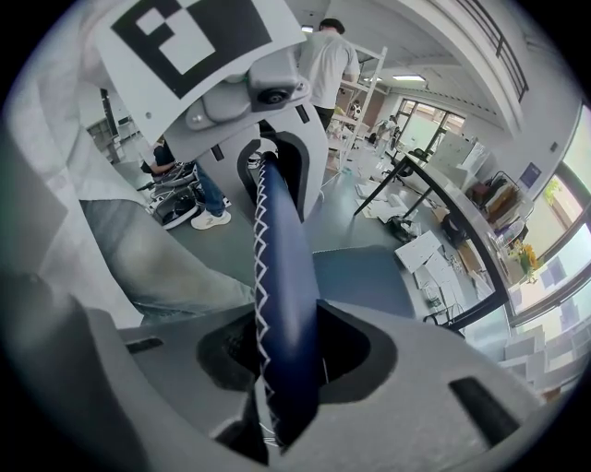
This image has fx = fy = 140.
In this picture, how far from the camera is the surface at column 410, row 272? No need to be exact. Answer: About 94 centimetres.
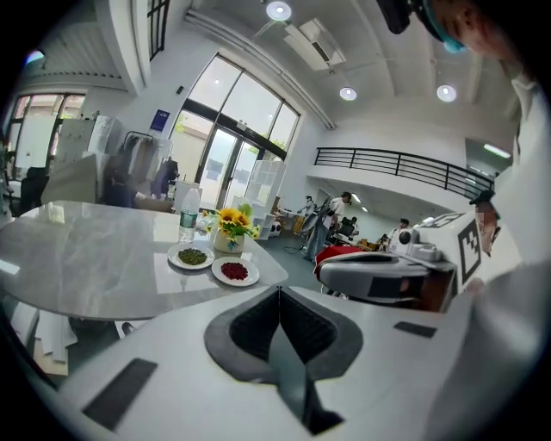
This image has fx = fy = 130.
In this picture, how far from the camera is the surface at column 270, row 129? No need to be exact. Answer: About 372 centimetres.
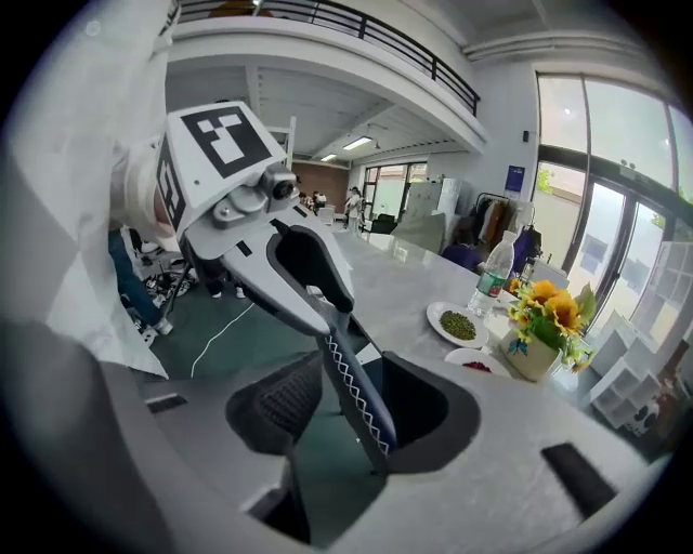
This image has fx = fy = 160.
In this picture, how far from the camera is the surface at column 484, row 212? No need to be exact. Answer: About 221 centimetres.
